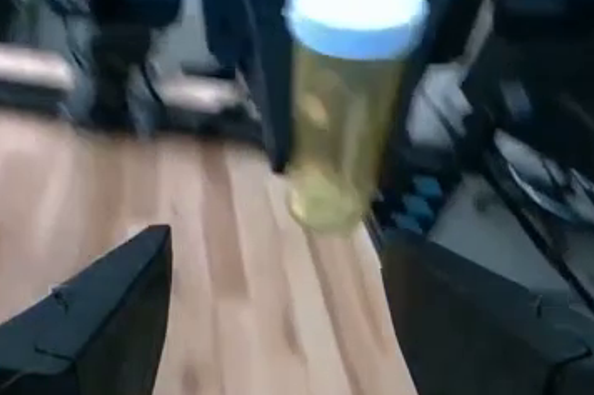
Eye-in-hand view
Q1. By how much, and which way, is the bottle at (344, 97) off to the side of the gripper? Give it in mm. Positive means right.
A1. 13

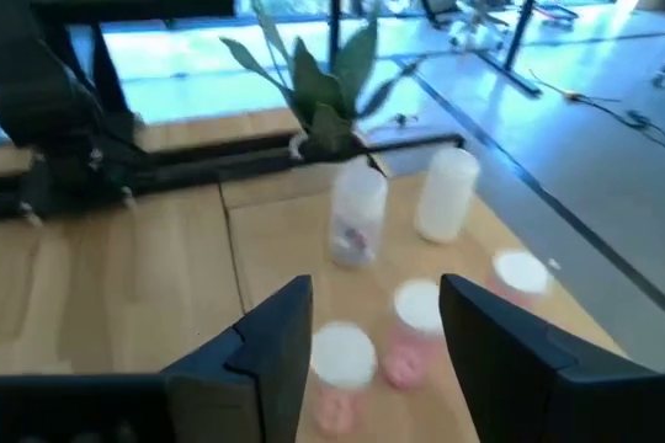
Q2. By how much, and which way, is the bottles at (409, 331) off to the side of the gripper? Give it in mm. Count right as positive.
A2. 17

